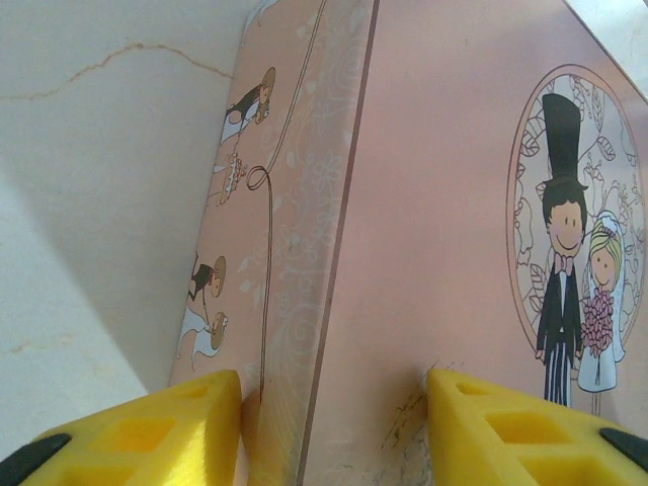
I'm teleoperating. How do I nudge the gripper in its own frame to get to the pink box seen at [435, 233], in centimetres? Number only. Positive means right and up and forward.
+2.5, +3.2, +1.9

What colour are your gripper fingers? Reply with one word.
Yellow

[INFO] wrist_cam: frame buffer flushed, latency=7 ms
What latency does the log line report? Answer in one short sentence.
The reported latency is 7 ms.

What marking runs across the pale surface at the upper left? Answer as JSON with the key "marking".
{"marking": "thin brownish wavy line"}

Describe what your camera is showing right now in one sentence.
Two yellow gripper fingers are at the bottom of the view, close to a pink box decorated with a cartoon bride and groom, which sits on a pale surface.

